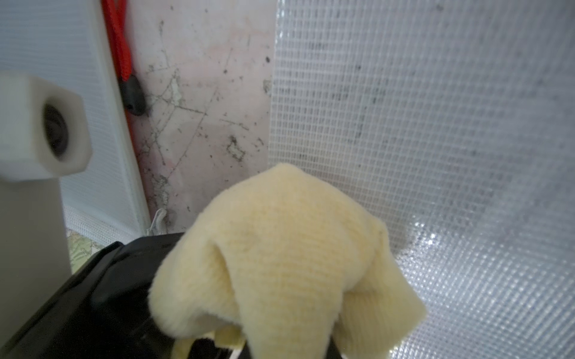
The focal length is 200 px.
Which object, pixel (x=166, y=208) or pixel (x=505, y=124), has more distance to the camera? Format: JSON -> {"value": "pixel (x=166, y=208)"}
Which object, pixel (x=92, y=15) or pixel (x=499, y=268), has more distance to the camera? Format: JSON -> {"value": "pixel (x=92, y=15)"}
How far into the scene is pixel (x=398, y=211), counting from the camera in cm? Format: JSON -> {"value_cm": 9.4}
What's the camera depth reading for pixel (x=351, y=88) in cm? Format: JSON -> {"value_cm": 8.3}
How much is the distance from pixel (x=499, y=268) to pixel (x=470, y=306) in cm? Format: JSON -> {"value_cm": 2.5}
What's the z-distance of pixel (x=470, y=306) from the camera in cm? Format: JSON -> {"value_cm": 9.9}
